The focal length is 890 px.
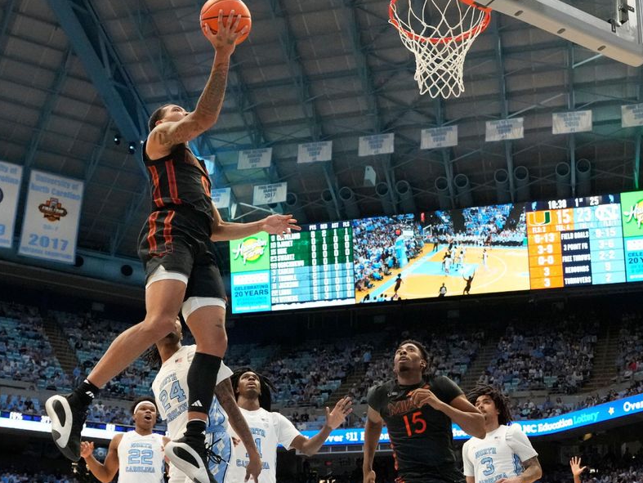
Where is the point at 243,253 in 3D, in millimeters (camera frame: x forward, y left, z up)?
(30673, 2674, -422)

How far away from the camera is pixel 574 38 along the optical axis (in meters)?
8.42

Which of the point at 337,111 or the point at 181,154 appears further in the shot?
the point at 337,111

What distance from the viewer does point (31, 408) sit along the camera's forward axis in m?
29.6

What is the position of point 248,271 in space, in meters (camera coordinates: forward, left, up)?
(30.55, 2.50, -1.04)

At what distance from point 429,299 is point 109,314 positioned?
1611 centimetres

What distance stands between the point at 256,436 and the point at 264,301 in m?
22.2

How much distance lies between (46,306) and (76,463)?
32.3m

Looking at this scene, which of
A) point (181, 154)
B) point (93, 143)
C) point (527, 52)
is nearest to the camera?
point (181, 154)

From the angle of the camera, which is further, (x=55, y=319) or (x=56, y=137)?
(x=55, y=319)

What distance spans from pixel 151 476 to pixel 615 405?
19.7 meters

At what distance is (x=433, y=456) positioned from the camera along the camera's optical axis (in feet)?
21.8

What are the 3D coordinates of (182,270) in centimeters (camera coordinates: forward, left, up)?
(504, 79, -16)

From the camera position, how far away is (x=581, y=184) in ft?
101

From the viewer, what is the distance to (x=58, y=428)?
4653 millimetres

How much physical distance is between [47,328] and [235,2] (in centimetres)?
3257

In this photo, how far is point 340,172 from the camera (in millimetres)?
30907

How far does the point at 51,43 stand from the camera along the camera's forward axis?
1079 inches

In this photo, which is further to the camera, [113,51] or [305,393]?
[305,393]

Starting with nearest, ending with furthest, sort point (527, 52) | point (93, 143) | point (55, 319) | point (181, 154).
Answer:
point (181, 154) → point (527, 52) → point (93, 143) → point (55, 319)

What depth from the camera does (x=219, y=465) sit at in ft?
21.4

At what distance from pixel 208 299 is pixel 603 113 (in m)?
25.0

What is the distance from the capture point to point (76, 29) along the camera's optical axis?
2590cm
